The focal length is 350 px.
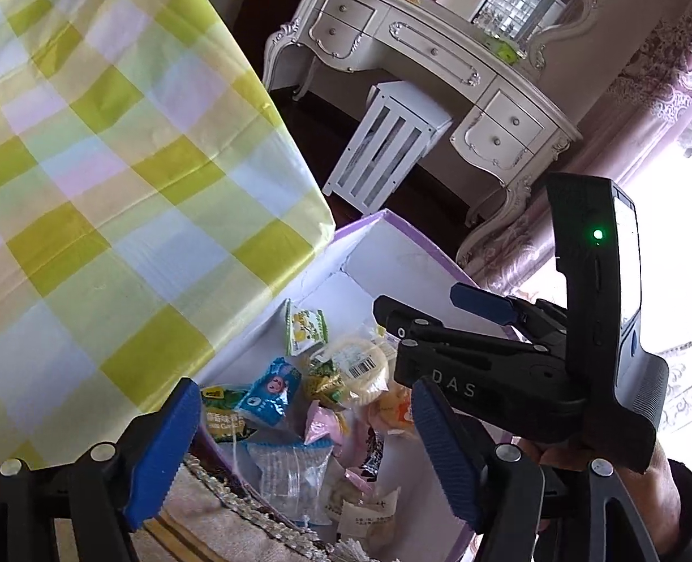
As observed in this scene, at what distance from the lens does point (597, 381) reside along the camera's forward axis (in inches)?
3.99

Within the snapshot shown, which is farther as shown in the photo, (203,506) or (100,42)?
(100,42)

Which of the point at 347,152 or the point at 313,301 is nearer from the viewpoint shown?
the point at 313,301

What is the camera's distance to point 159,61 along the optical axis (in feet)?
0.740

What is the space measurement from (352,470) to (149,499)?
0.850ft

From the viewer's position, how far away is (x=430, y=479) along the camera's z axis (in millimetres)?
325

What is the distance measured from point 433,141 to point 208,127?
1000mm

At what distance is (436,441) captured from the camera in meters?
0.092

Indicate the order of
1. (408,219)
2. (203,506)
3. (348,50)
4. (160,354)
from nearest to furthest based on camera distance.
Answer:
(203,506) → (160,354) → (348,50) → (408,219)

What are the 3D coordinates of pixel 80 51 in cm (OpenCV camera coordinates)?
(-24.4, -22.8, 20.5)

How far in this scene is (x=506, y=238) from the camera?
3.901 ft

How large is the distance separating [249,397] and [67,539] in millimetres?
193

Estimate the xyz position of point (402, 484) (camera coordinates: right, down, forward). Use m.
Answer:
(0.065, 0.213, 0.321)

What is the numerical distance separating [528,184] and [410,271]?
0.996 meters

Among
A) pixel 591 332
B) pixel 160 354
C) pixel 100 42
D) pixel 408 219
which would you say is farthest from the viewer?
pixel 408 219

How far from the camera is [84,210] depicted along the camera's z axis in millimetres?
180

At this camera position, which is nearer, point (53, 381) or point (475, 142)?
point (53, 381)

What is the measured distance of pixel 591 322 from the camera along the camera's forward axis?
10.5 cm

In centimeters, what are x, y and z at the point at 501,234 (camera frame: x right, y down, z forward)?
(59.8, -18.0, 123.7)

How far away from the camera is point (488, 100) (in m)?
1.027

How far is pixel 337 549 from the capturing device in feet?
0.477

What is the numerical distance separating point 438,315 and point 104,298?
368mm

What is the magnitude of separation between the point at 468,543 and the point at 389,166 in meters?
1.126
